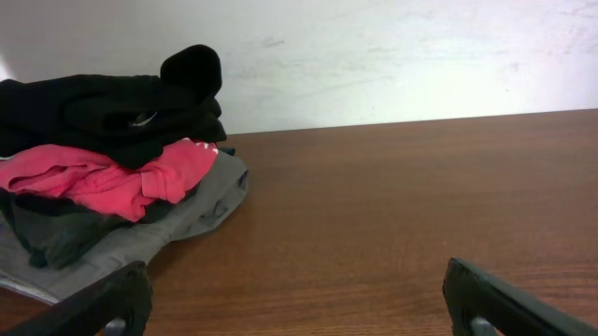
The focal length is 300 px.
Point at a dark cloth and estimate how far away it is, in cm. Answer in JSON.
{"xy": [117, 117], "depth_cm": 30.6}
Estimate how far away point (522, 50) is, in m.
0.553
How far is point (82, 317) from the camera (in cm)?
6.7
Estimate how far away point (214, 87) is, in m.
0.368
